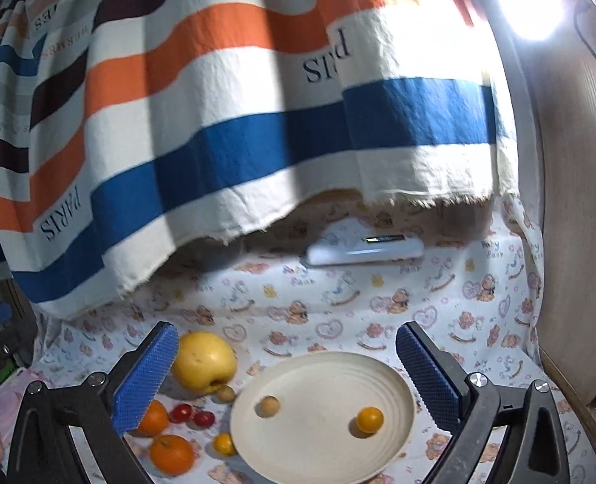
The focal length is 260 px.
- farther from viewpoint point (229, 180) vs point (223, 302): point (223, 302)
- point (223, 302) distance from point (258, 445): 18.8 cm
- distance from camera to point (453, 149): 19.7 cm
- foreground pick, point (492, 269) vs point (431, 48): point (431, 48)
